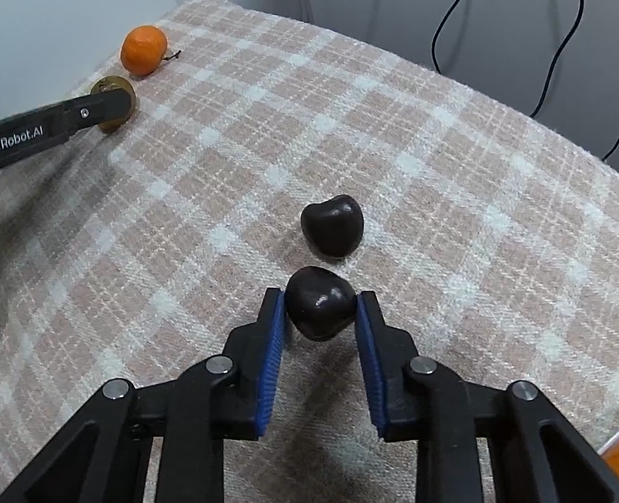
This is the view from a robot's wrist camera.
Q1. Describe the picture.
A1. A gripper holds a dark, shiny, rounded object over a checked cloth, with a similar dark object just beyond it and another robot arm near an orange fruit at the top left.

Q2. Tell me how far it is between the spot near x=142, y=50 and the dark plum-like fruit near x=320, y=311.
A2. ~20.9 cm.

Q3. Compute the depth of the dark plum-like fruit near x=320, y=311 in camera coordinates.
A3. ~11.5 cm.

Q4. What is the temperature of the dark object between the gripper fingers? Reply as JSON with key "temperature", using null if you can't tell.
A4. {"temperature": null}

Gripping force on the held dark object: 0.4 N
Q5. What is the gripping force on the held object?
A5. The gripping force is 0.4 N.

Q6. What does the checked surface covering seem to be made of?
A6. Woven fabric

